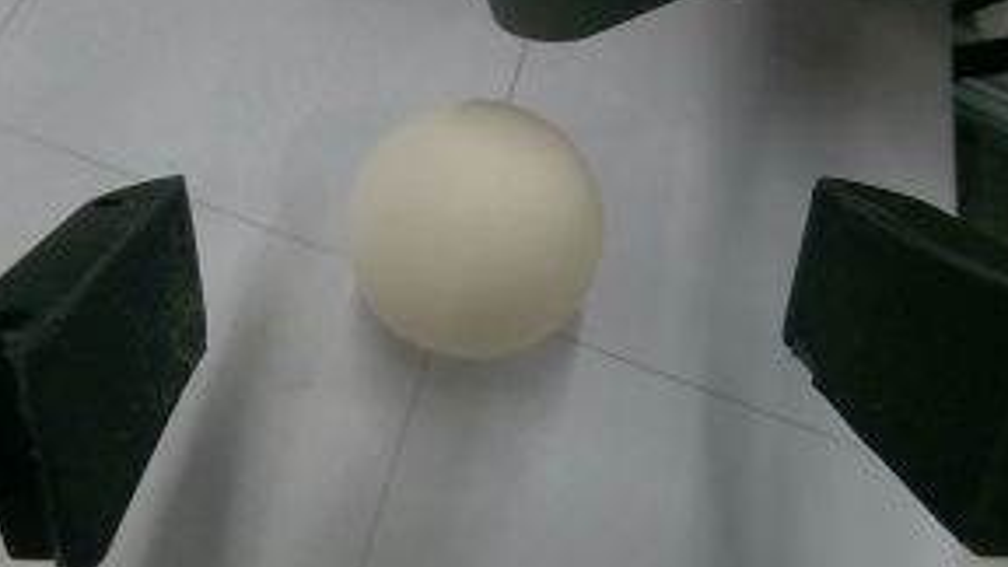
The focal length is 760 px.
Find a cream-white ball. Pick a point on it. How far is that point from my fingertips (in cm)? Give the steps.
Where the fingertips would meet: pixel (481, 254), depth ≈ 10.8 cm
Cream-white ball: pixel (477, 229), depth ≈ 10.6 cm
Ahead = object depth − fingertip depth = 10.6 − 10.8 = -0.2 cm
Right of the fingertips ≈ -0.1 cm
Down from the fingertips ≈ -0.3 cm
Total distance = √(ahead² + right² + down²) = √((-0.2)² + (-0.1)² + (-0.3)²) = 0.4 cm
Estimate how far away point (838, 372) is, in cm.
9.7
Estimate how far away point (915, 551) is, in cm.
14.0
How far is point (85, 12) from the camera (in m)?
0.14
